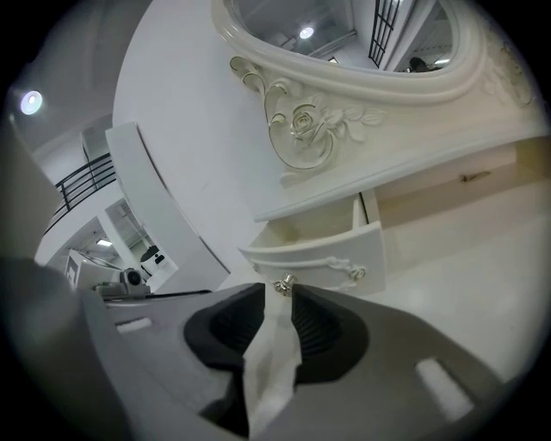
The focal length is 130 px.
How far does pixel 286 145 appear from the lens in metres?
0.245

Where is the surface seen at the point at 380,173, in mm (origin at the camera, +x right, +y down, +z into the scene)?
(100, -45, 101)

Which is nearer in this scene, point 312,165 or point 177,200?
point 312,165

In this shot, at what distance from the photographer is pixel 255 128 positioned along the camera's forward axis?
289mm

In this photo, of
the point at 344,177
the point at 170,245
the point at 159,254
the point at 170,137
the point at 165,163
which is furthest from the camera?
the point at 159,254

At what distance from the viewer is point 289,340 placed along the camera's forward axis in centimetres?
12.1

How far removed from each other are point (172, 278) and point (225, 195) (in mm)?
693

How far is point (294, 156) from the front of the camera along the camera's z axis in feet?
0.822

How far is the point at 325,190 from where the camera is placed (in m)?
0.134

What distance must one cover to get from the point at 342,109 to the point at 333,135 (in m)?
0.048

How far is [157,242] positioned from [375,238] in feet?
3.256

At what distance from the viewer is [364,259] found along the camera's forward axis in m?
0.086

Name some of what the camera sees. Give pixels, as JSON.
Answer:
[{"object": "metal knob", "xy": [284, 284]}, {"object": "drawer", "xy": [324, 250]}]

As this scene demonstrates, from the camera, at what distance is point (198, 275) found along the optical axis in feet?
2.579

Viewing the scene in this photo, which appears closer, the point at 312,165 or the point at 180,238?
the point at 312,165

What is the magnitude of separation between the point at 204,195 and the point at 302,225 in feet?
1.735

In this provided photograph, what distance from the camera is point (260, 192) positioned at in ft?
1.288

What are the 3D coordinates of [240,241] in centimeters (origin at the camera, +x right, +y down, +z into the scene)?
(-17.0, 10.2, 60.8)
